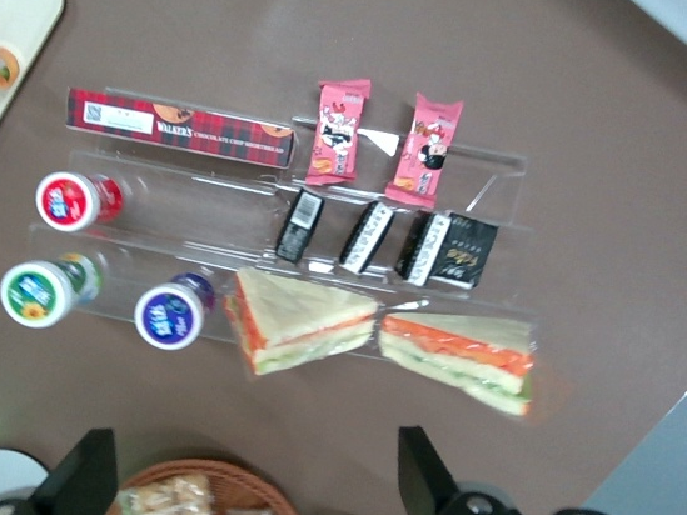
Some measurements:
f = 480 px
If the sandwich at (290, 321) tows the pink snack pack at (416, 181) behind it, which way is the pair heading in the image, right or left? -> Left
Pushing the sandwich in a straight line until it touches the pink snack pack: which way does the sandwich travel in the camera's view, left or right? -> Right
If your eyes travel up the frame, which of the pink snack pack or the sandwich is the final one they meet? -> The pink snack pack
